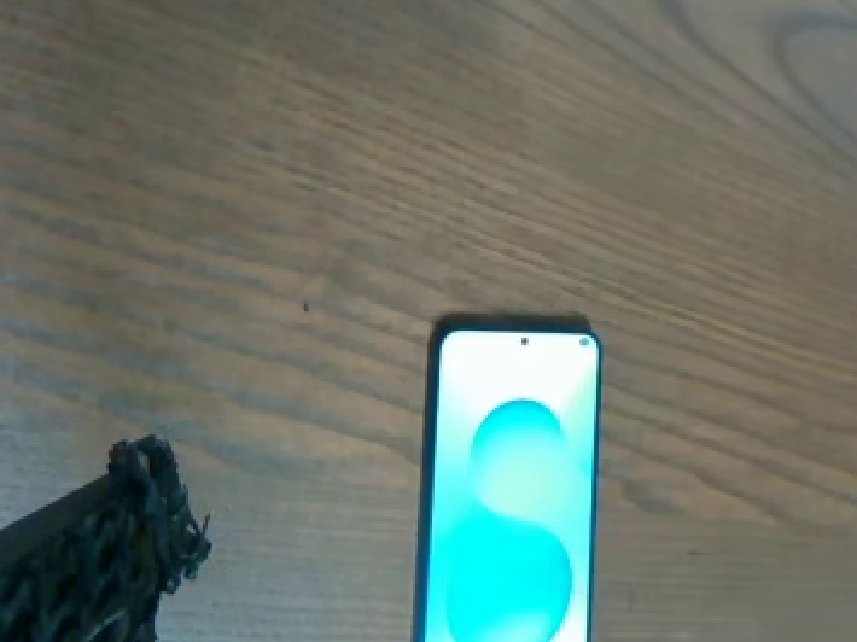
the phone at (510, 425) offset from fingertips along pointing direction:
17 cm.
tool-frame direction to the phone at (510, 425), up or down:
Down.
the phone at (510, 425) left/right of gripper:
Left.
